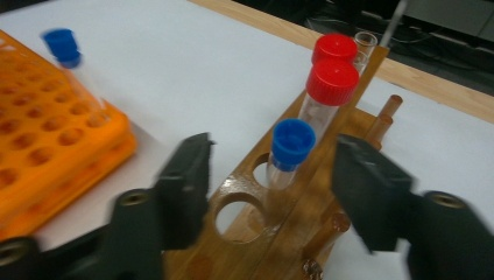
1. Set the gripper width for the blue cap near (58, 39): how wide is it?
Approx. 1.5 cm
